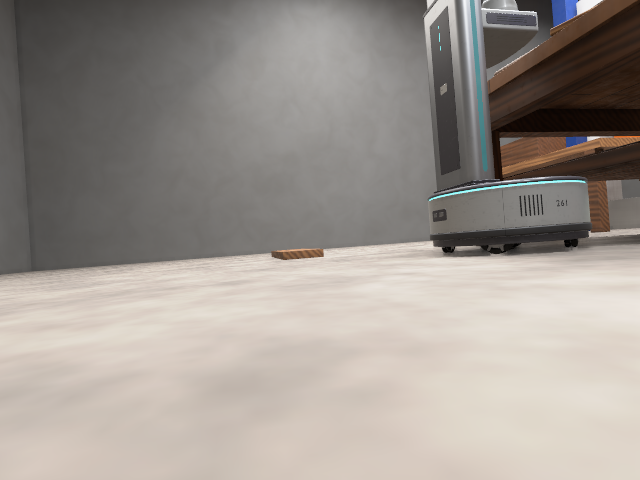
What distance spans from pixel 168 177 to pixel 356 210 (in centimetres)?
264.7

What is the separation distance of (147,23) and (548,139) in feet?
17.060

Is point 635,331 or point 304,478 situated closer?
point 304,478

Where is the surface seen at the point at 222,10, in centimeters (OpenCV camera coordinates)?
(-135.5, -319.0, 510.6)

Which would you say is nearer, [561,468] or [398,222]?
[561,468]

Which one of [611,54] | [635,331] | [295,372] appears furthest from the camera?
[611,54]

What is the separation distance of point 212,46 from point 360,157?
2566mm

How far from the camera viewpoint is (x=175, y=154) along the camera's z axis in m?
4.931

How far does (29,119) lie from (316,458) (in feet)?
19.523

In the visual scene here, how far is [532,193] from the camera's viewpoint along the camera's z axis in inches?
47.31

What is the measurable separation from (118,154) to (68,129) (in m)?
0.654

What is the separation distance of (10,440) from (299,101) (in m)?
5.538

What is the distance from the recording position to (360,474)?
13.0 cm

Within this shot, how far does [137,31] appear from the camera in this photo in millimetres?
4871

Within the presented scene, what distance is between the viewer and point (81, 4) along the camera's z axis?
15.550 feet

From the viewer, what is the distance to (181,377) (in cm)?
24.5

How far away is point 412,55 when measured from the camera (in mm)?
5684

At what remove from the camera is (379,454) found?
0.462ft

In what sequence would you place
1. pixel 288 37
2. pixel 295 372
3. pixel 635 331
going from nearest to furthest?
pixel 295 372 → pixel 635 331 → pixel 288 37

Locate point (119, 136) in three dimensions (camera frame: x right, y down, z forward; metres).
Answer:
(-2.616, -1.351, 4.794)

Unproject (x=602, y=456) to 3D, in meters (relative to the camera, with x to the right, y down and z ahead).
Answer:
(0.100, 0.077, 0.130)

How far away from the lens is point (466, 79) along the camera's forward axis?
1.319 meters

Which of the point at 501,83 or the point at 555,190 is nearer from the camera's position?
the point at 555,190
